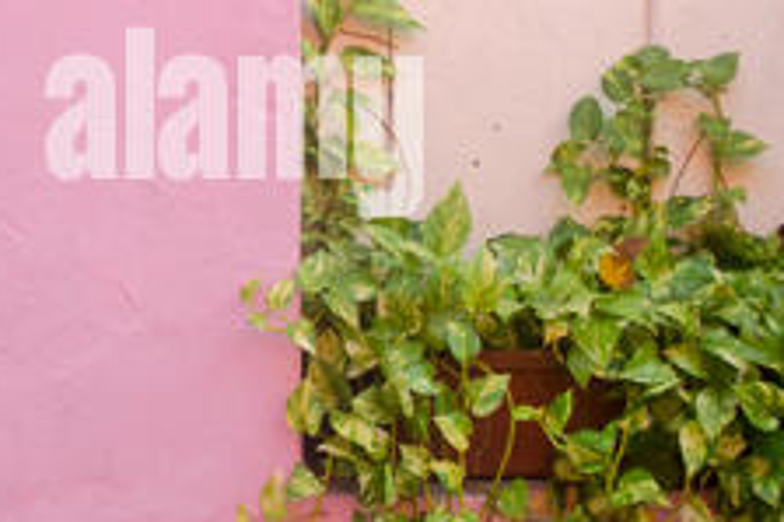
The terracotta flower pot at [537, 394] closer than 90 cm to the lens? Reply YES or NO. NO.
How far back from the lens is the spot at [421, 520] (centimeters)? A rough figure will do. 124 cm.
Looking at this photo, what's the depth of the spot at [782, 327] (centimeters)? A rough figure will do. 117 cm.
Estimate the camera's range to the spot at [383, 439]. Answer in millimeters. 1215 mm.
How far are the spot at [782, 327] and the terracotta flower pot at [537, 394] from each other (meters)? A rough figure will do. 0.23 m.
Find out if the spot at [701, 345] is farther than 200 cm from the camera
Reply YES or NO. NO.
